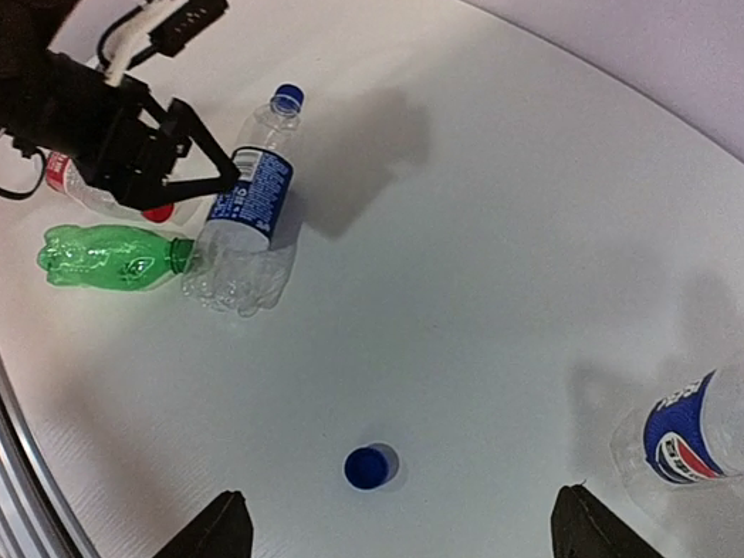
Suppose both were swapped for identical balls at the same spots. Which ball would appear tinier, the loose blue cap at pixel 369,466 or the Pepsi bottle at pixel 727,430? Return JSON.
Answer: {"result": "the loose blue cap"}
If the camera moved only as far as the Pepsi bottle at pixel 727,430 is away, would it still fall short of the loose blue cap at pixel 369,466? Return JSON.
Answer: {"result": "yes"}
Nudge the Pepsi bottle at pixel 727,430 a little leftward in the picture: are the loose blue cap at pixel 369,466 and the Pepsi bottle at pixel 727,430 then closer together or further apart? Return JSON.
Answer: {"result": "closer together"}
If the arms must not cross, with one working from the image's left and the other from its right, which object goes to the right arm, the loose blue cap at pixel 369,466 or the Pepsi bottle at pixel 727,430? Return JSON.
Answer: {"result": "the Pepsi bottle"}
